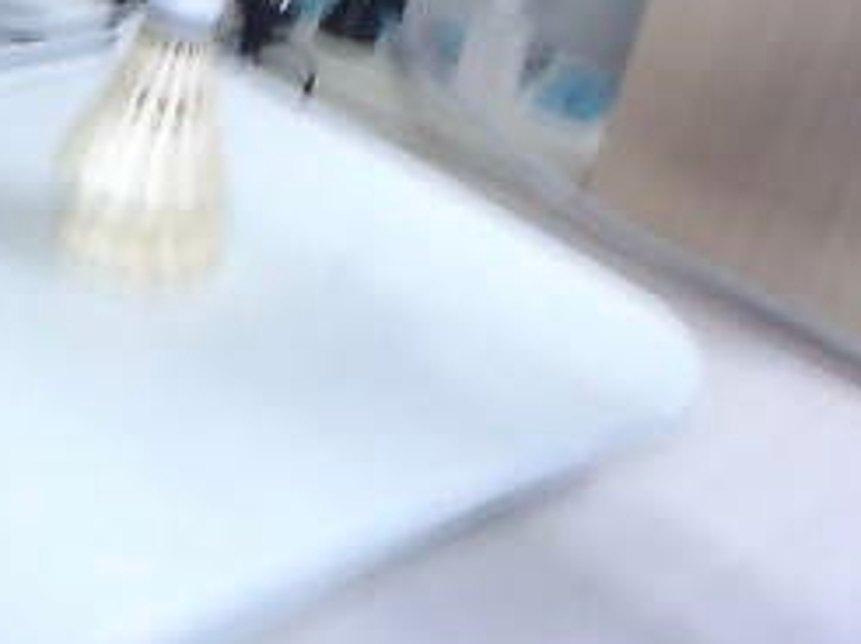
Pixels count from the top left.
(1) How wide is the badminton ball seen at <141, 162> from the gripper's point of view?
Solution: ~4.8 centimeters.
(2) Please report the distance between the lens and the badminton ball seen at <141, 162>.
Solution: ~55.2 centimeters.
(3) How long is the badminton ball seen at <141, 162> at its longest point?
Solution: ~9.5 centimeters.
